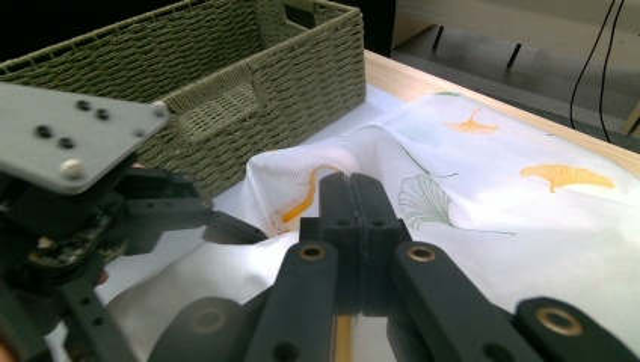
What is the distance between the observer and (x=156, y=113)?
14.4 centimetres

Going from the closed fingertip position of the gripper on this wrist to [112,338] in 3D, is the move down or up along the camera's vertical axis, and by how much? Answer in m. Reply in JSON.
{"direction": "down", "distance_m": 0.054}

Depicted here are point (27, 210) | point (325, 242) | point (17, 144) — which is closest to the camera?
point (325, 242)

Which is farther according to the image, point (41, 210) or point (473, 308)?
point (41, 210)

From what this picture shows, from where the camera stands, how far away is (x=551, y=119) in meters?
1.327

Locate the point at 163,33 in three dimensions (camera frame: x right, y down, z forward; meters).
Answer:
(-0.229, -0.216, 0.480)

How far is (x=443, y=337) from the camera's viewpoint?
5.0 cm

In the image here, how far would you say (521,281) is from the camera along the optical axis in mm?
238

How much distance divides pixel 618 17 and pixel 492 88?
0.519m

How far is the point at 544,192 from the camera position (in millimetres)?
282

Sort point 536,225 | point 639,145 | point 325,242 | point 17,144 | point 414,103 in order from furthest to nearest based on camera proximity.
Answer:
1. point 639,145
2. point 414,103
3. point 536,225
4. point 17,144
5. point 325,242

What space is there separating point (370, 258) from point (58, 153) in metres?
0.105

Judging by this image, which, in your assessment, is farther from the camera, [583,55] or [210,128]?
[583,55]

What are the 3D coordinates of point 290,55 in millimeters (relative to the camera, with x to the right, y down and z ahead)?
(-29, -127, 333)

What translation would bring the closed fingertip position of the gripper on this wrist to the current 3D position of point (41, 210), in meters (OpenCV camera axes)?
(-0.112, 0.005, 0.009)

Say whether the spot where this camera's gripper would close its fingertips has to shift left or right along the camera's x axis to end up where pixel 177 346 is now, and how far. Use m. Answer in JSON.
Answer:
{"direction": "left", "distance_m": 0.030}

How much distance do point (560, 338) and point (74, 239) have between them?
0.548ft

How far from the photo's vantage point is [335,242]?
0.258ft

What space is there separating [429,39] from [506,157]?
188.0 cm

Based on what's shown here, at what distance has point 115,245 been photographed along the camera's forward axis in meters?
0.168

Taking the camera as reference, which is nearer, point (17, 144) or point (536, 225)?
point (17, 144)

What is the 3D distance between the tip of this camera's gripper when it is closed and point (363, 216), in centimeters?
2.9

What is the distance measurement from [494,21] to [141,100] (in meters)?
1.384

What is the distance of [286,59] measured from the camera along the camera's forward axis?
333 mm

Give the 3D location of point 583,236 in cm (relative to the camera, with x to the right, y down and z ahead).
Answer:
(20.5, 4.3, 25.3)

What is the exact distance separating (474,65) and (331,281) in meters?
1.912

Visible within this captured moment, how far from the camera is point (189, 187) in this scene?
0.211 m
